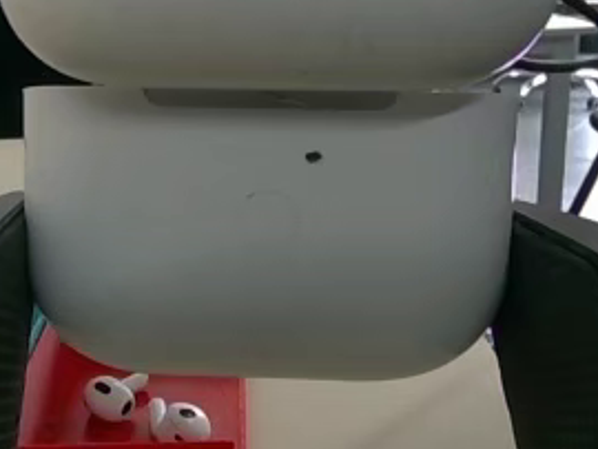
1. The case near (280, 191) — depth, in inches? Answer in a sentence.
The depth is 3.4 inches.
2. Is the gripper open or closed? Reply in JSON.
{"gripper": "open"}
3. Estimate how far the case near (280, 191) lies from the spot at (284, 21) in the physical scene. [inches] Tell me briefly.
approx 0.7 inches
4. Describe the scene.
A large white case with rounded corners fills most of the view, between two dark gripper fingers. Below it, two white earbuds sit in a red tray on a pale surface. Part of a bright room shows at the right.
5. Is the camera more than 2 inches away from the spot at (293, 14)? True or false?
True
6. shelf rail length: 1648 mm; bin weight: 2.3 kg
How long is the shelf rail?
The shelf rail is 1648 mm long.
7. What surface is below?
A pale, cream-coloured tabletop
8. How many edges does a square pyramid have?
Eight edges
